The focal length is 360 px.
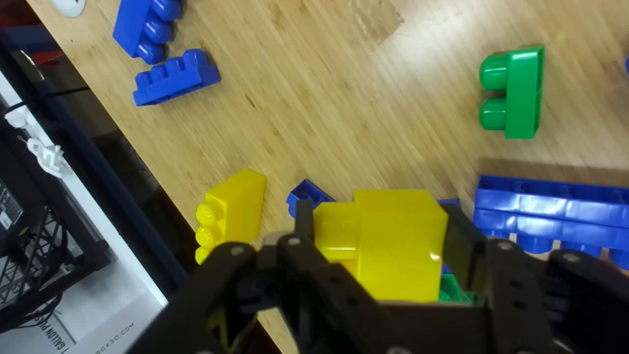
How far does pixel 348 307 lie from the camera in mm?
85

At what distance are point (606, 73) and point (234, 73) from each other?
13.43 inches

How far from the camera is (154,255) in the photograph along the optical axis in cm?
67.2

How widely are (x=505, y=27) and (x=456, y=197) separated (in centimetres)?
15.1

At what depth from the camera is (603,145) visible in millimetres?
273

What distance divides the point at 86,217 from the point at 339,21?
609 mm

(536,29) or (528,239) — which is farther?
(528,239)

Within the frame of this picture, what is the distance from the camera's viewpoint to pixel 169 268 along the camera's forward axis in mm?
675

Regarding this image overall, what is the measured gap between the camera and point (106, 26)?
19.17 inches

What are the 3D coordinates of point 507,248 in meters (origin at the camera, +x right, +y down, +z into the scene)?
(0.065, 0.024, 0.123)

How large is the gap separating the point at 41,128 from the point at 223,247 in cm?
67.7

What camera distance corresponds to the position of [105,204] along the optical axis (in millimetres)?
656

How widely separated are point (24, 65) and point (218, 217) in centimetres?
52.7

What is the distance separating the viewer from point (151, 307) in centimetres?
64.3

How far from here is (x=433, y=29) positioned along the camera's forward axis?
297 millimetres

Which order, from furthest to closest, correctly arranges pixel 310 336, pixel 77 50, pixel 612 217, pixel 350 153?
pixel 77 50
pixel 350 153
pixel 612 217
pixel 310 336

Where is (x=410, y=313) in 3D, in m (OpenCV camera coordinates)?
(0.024, 0.035, 0.093)

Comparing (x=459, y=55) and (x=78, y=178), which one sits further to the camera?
(x=78, y=178)

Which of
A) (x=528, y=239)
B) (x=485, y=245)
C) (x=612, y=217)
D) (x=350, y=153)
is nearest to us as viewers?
(x=485, y=245)

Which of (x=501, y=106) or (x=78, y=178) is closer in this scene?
(x=501, y=106)

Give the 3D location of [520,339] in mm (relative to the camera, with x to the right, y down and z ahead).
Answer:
(42, 33, 74)

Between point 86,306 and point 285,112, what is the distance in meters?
0.827

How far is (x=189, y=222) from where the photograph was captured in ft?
1.915
